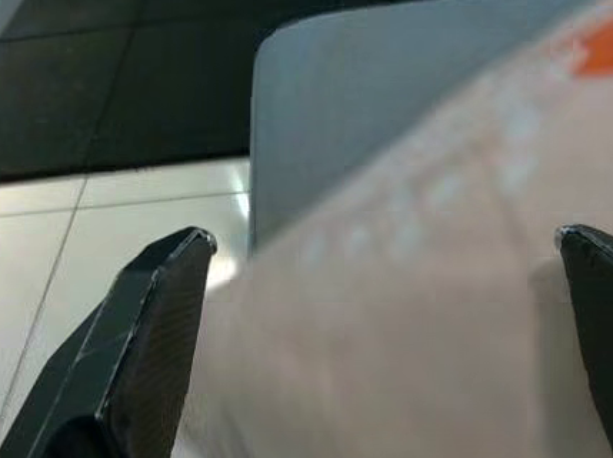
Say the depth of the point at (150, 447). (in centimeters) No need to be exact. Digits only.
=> 8
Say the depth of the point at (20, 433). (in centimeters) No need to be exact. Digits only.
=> 7
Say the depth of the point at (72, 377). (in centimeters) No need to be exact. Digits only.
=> 7
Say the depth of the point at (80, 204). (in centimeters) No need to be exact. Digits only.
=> 97
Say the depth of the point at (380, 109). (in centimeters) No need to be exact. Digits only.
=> 50
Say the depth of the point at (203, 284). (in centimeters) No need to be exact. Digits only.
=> 11
